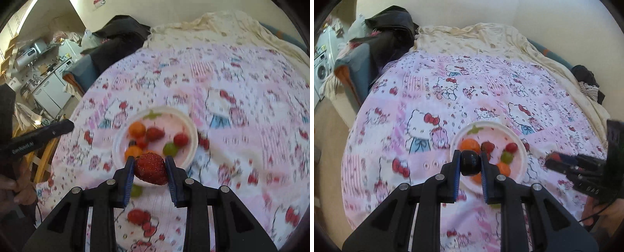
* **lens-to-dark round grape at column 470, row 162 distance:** 10.6cm
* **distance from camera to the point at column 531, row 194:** 6.3cm
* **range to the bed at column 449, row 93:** 39.8cm
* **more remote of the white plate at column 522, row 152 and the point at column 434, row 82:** the point at column 434, row 82
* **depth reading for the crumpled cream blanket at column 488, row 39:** 98.7cm
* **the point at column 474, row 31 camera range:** 99.5cm
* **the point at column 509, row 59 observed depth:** 80.6cm
